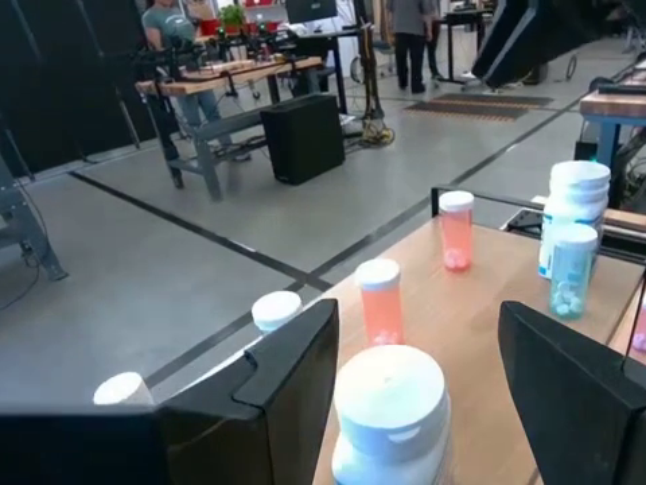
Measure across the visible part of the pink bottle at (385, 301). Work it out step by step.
Actual size: about 2.2 cm
Edges: (362, 303), (400, 300)
Apparent size = sqrt((400 - 362)^2 + (303 - 300)^2) = 38 px
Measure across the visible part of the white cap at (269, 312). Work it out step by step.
Actual size: about 2.6 cm
Edges: (254, 322), (296, 295)
Apparent size = sqrt((296 - 254)^2 + (322 - 295)^2) = 50 px
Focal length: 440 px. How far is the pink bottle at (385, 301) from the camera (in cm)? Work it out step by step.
Depth = focal length * actual size / apparent size = 440 * 2.2 / 38 = 25.5 cm
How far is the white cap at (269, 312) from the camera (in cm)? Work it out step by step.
Depth = focal length * actual size / apparent size = 440 * 2.6 / 50 = 22.9 cm
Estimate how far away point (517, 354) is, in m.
0.093
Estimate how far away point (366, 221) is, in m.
2.669
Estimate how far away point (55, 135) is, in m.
3.773
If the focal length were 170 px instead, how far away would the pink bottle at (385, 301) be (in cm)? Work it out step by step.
Depth = focal length * actual size / apparent size = 170 * 2.2 / 38 = 9.8 cm
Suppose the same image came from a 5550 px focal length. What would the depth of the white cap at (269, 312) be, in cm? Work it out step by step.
Depth = focal length * actual size / apparent size = 5550 * 2.6 / 50 = 288.6 cm
